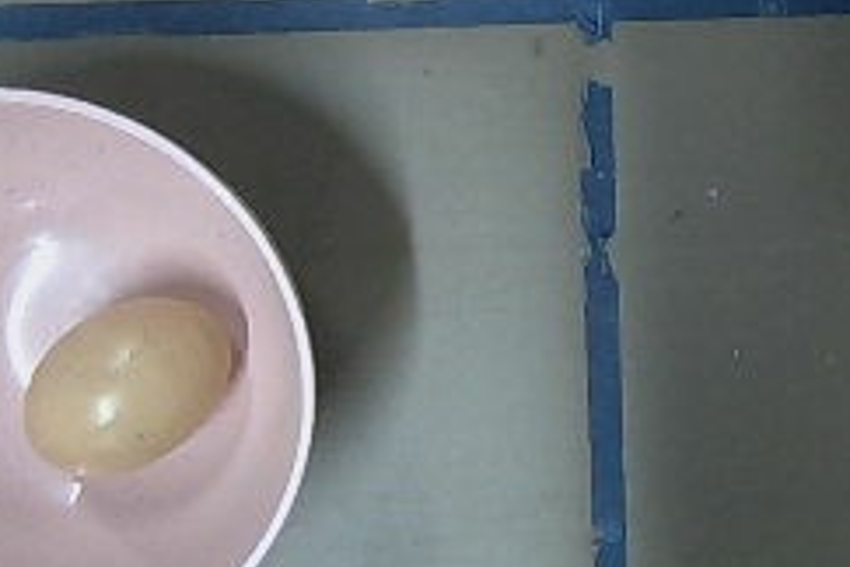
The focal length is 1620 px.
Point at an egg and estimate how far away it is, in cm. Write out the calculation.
Location: (131, 383)
Edges: (37, 446), (235, 314)
Size in pixels = √((235 - 37)² + (446 - 314)²) = 238 px
Actual size ≈ 6.3 cm
Distance = focal length × actual size / size in pixels = 1620 × 6.3 / 238 = 42.9 cm
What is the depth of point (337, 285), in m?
0.470
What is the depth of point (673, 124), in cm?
46.6
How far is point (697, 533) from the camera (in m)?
0.483
